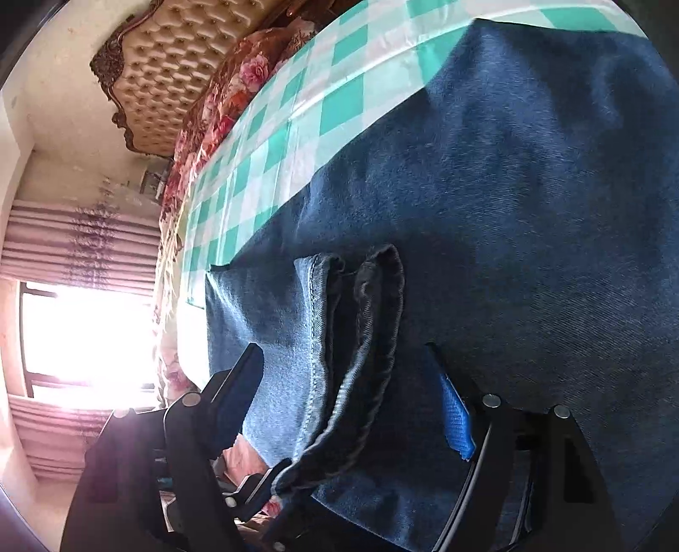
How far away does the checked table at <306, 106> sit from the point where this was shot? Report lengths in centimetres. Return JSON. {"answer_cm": 25.8}
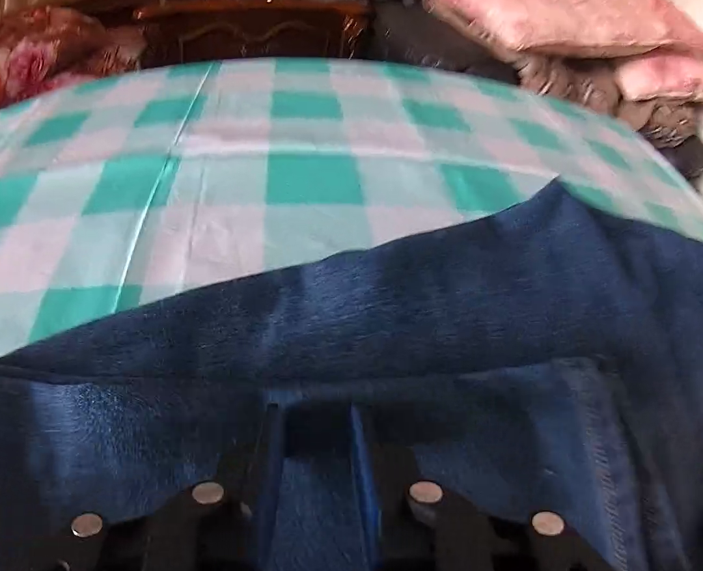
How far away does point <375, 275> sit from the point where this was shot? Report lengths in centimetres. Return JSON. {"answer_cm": 17.1}
